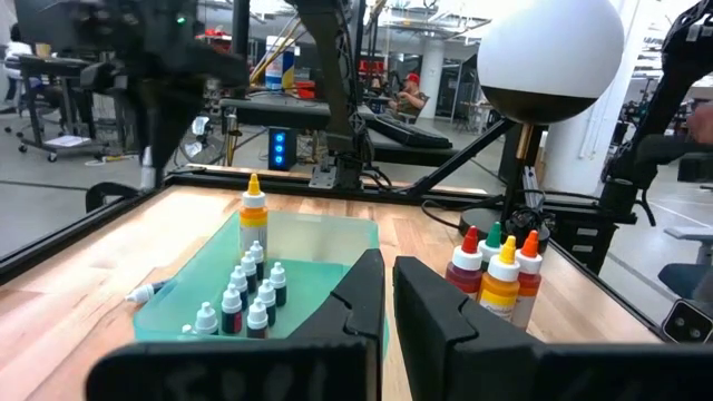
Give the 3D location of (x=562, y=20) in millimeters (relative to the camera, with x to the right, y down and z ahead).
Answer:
(335, -304, 591)

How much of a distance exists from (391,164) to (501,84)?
1.211m

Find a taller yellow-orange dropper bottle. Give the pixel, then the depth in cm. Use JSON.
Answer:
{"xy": [254, 217], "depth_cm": 48.6}

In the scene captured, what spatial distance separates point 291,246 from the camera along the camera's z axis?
23.06 inches

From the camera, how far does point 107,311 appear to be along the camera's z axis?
1.379 feet

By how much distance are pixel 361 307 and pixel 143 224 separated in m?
0.691

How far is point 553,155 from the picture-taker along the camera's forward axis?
3597mm

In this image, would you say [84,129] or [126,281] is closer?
[126,281]

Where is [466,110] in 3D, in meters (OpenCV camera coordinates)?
(1.337, -1.172, 4.520)

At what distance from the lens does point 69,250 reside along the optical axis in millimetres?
537

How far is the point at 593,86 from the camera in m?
0.608

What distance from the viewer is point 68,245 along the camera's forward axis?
0.547 m

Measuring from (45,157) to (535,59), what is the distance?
3.827 metres

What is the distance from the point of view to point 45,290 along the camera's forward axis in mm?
442

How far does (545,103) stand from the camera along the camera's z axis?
2.129 feet

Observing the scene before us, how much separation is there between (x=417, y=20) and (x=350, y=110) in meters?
4.147

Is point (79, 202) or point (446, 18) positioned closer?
point (79, 202)
